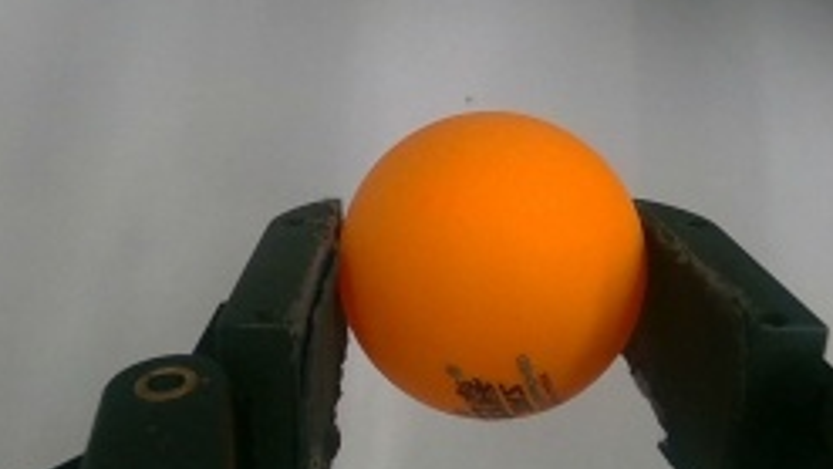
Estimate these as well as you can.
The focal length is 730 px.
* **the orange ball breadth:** 1.3 inches
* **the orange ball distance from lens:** 2.8 inches
